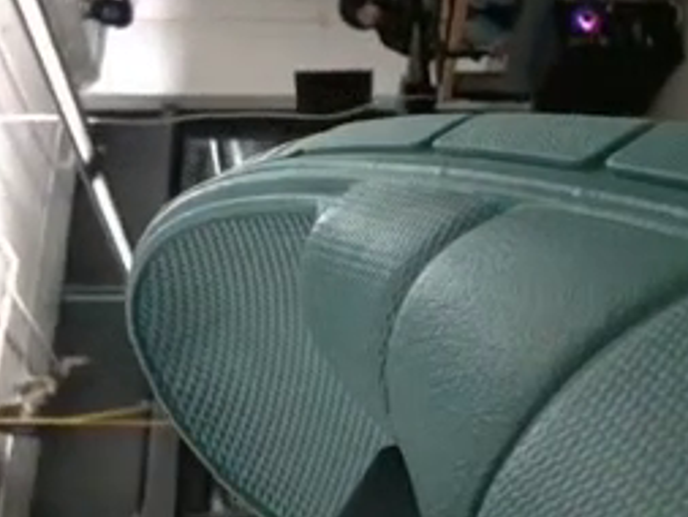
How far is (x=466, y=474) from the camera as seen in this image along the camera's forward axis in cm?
8.0

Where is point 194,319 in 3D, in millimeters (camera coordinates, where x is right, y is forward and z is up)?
(-24, 143, -10)

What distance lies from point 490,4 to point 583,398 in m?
3.70

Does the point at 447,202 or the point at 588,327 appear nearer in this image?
the point at 588,327

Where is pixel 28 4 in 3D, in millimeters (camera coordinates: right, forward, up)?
(-1066, 3125, 857)

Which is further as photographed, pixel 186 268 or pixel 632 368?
pixel 186 268

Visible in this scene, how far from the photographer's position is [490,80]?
3.81 meters

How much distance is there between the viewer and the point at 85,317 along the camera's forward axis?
5047 millimetres

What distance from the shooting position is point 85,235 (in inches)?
200.77

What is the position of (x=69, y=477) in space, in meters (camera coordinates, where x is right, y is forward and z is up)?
(-1.438, 4.641, -1.152)

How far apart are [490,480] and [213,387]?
7.2 cm

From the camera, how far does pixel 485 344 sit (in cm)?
8.9

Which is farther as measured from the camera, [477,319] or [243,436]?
[243,436]

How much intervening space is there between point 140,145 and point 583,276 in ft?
17.78

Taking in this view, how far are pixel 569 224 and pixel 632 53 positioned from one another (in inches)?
140.96

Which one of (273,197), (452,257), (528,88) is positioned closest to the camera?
(452,257)

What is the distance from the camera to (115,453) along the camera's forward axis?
4.76 m

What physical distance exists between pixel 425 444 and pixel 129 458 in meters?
4.92

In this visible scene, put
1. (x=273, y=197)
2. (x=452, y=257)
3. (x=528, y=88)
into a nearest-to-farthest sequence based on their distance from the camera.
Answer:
(x=452, y=257) → (x=273, y=197) → (x=528, y=88)

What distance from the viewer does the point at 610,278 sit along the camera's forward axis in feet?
0.28

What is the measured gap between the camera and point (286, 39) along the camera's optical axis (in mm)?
4963

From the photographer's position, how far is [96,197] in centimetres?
410.8

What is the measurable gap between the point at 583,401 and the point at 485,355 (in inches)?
0.55
